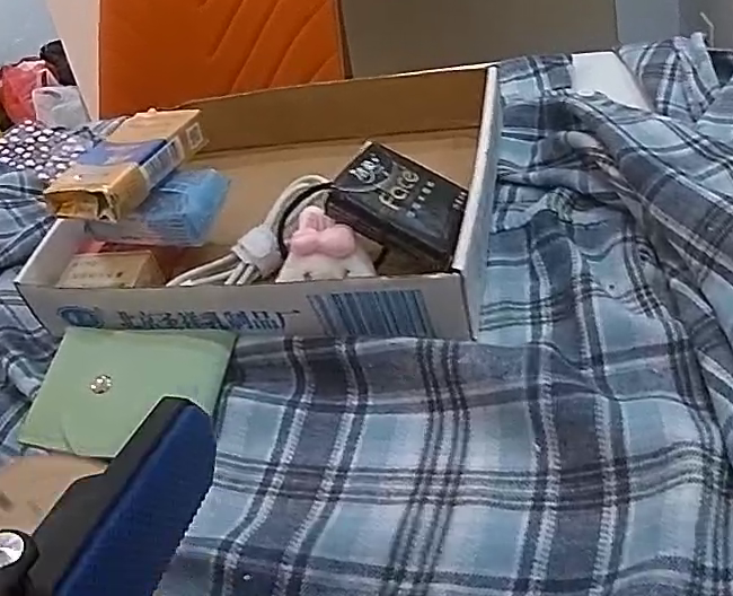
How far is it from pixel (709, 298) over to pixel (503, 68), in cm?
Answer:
~29.0 centimeters
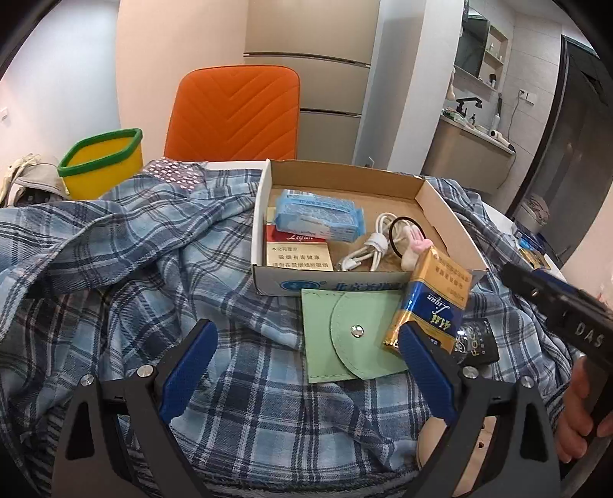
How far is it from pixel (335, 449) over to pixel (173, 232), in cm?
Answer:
~22.7 centimeters
